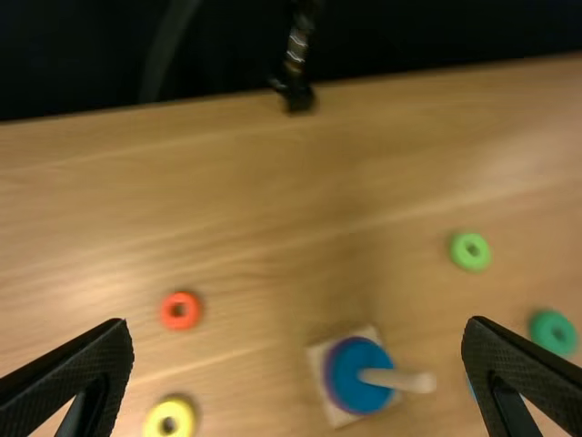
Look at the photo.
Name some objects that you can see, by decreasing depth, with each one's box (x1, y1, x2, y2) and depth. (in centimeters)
1. light green ring: [450, 233, 492, 272], 47.7 cm
2. dark green ring: [529, 310, 578, 357], 44.3 cm
3. red ring: [161, 292, 202, 330], 38.4 cm
4. blue ring: [324, 337, 396, 415], 35.7 cm
5. yellow ring: [143, 398, 196, 437], 35.1 cm

